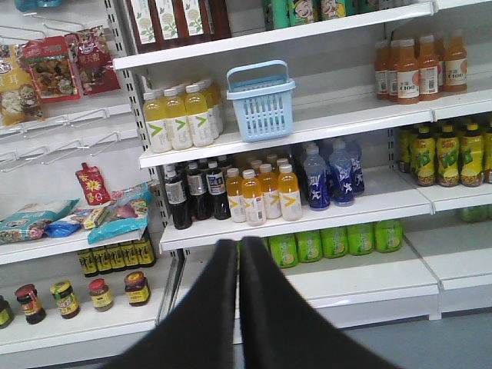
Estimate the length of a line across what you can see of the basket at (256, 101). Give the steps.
True size ≈ 16.1 cm
Edges: (234, 106), (290, 96)
Size in pixels = √((290 - 234)² + (106 - 96)²) = 57 px
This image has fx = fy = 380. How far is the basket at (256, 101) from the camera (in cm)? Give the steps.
Depth = focal length · true size / size in pixels = 380 · 16.1 / 57 = 107.3 cm
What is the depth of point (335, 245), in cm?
142.3
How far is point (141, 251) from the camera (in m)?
1.586
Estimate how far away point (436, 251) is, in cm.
135.6
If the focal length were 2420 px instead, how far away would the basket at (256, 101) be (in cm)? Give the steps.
Depth = focal length · true size / size in pixels = 2420 · 16.1 / 57 = 683.5 cm
